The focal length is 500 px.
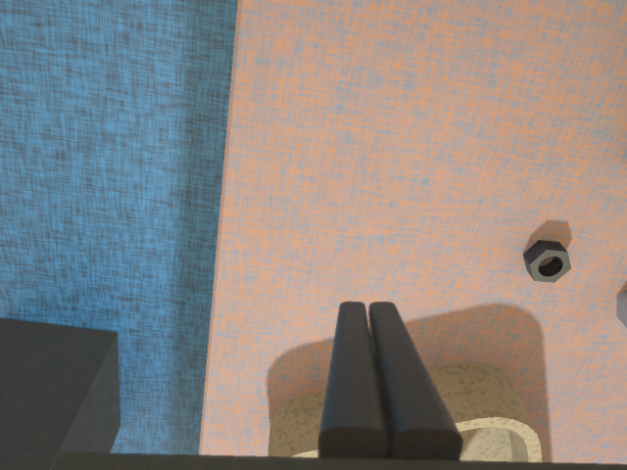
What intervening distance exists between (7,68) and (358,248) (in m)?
1.149

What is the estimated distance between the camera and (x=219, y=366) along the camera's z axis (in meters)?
0.303

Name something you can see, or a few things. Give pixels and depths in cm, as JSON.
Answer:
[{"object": "nut", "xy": [550, 268], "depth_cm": 26.4}]

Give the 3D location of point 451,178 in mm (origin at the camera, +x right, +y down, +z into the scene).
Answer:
(67, -27, 243)

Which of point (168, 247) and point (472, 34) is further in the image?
point (168, 247)

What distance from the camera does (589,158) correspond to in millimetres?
238

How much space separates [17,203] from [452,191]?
4.274 ft

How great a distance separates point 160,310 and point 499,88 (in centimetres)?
135.0

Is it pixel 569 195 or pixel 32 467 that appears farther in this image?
pixel 32 467

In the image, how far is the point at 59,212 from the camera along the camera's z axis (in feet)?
4.182

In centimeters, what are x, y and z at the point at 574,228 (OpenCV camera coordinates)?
(13.4, -0.3, 25.7)

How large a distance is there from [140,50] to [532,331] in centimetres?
104.1

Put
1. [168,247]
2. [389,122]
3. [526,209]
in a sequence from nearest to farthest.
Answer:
1. [389,122]
2. [526,209]
3. [168,247]

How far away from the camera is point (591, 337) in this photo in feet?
0.964

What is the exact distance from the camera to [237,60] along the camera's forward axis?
0.214 metres

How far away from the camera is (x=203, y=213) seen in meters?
1.280

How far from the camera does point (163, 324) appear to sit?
1.459 metres

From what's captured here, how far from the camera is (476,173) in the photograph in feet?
0.792
